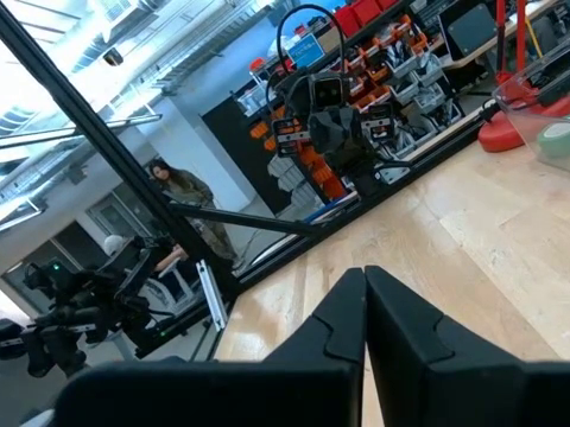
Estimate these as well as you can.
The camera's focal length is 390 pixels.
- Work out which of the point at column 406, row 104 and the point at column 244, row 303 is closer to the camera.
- the point at column 244, row 303
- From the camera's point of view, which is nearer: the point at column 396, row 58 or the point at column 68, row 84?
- the point at column 68, row 84
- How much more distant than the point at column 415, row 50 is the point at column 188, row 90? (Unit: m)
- 2.9m
